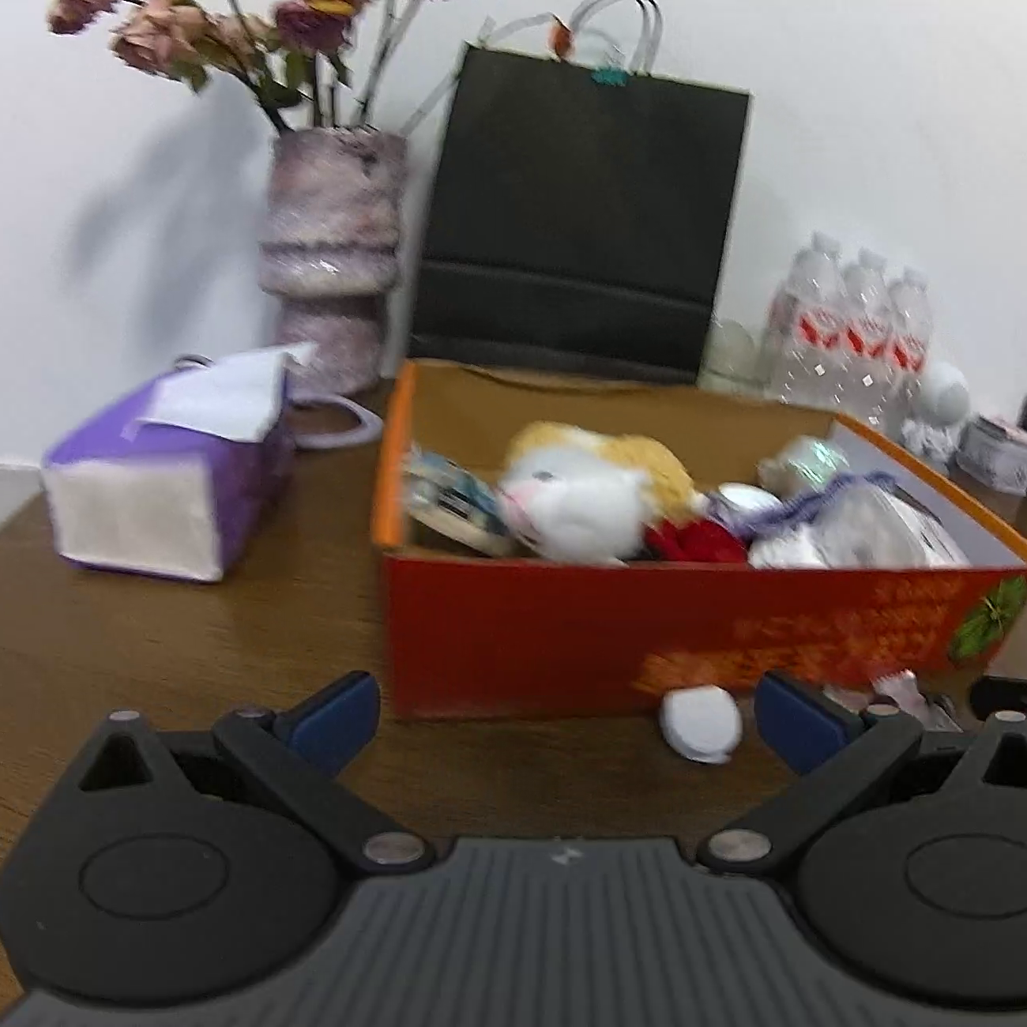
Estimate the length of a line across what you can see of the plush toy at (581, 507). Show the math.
Real span ≈ 6.4 cm
Opposite edges: (498, 487), (645, 523)
Span in pixels = sqrt((645 - 498)^2 + (523 - 487)^2) = 151 px
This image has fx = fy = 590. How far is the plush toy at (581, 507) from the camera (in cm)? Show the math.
Depth = focal length * real span / span in pixels = 590 * 6.4 / 151 = 25.0 cm
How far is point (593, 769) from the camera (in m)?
0.193
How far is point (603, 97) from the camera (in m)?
0.395
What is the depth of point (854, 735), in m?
0.094
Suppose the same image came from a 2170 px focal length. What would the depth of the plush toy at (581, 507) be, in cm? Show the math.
Depth = focal length * real span / span in pixels = 2170 * 6.4 / 151 = 92.0 cm
